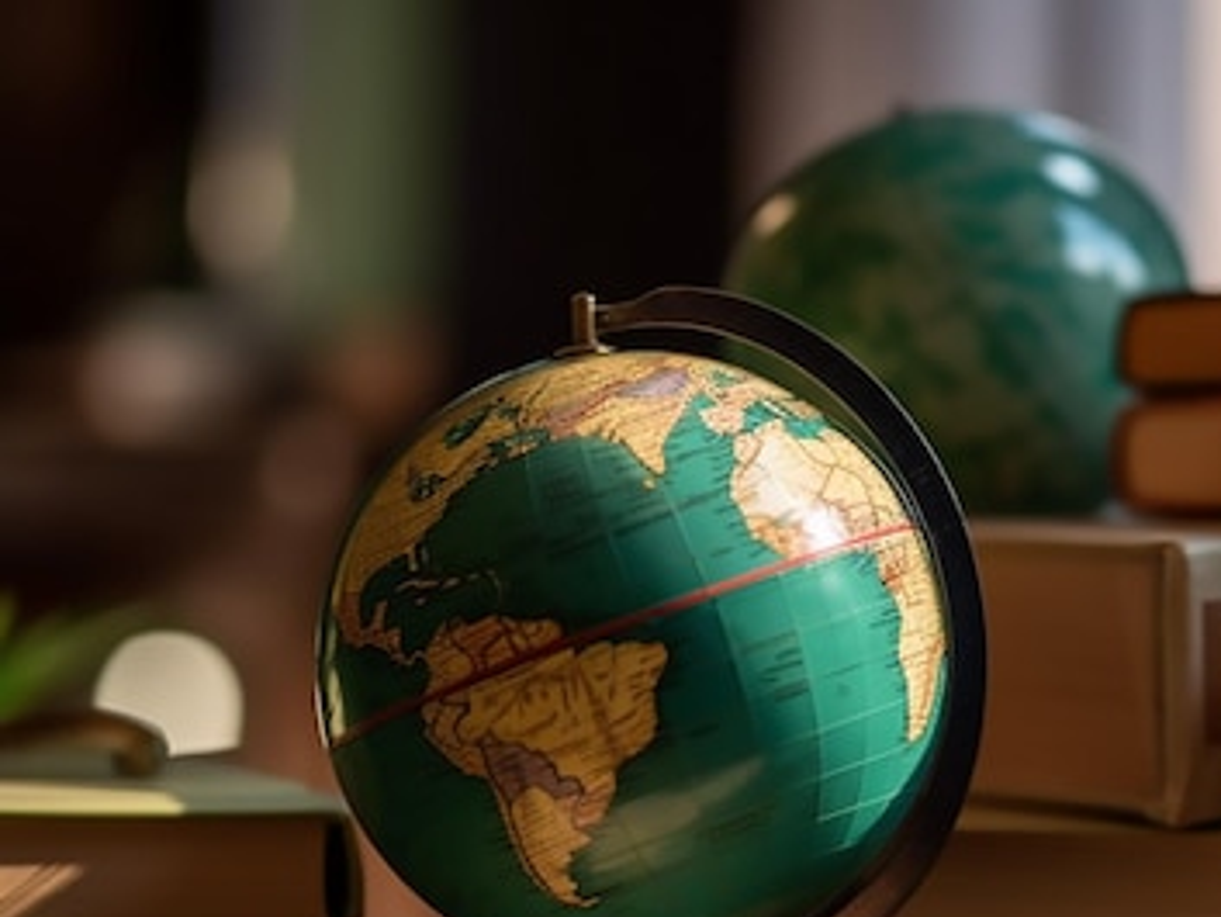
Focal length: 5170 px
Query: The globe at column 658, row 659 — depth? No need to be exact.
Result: 106cm.
